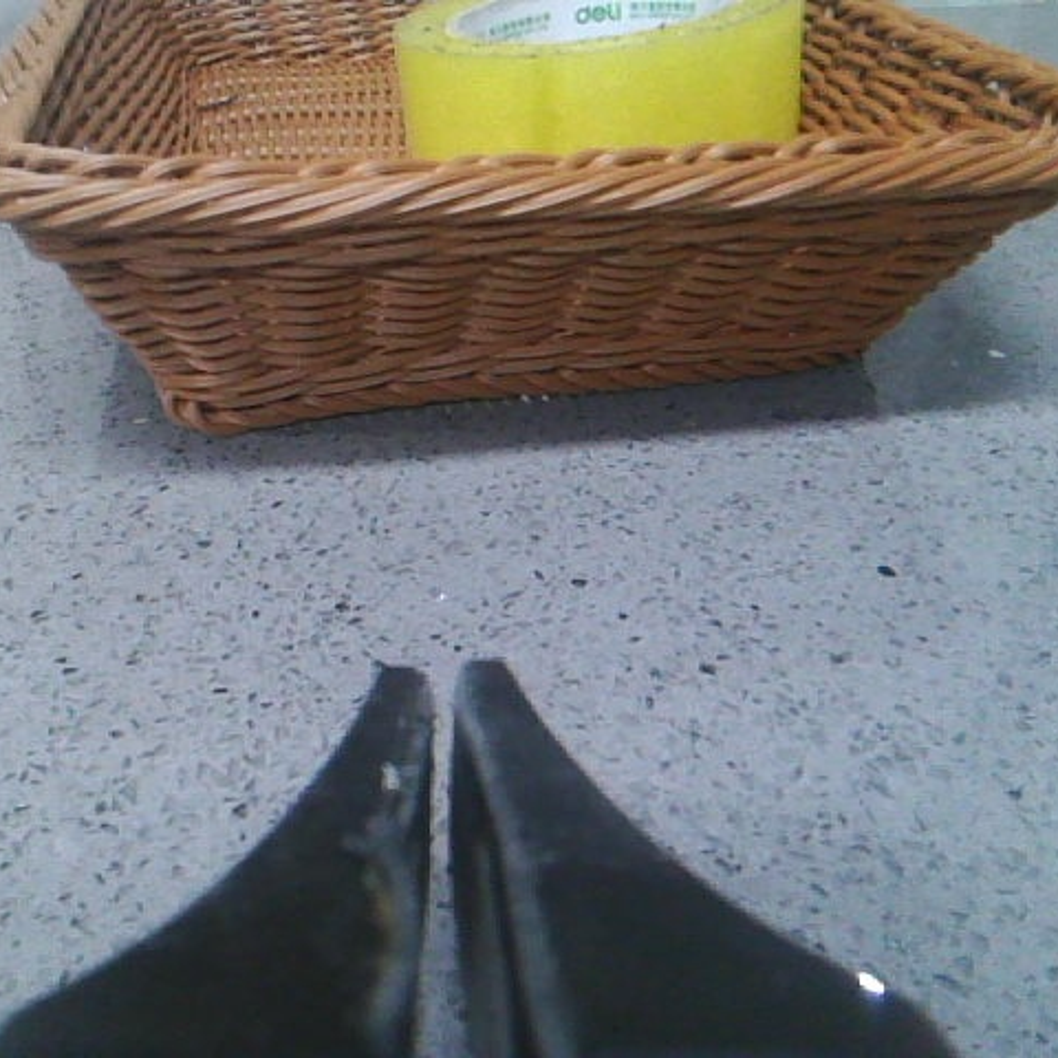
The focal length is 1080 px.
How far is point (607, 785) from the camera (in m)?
0.167
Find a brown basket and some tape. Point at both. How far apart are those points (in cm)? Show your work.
Brown basket: pixel (263, 287), depth ~ 20.5 cm
Tape: pixel (497, 76), depth ~ 27.0 cm
Gap in the image plane ~ 8.0 cm
Depth gap = 27.0 - 20.5 = 6.5 cm
Distance = sqrt(gap in the image plane**2 + depth gap**2) = sqrt(8.0**2 + 6.5**2) = 10.3 cm
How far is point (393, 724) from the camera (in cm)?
9.6
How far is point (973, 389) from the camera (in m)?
0.266
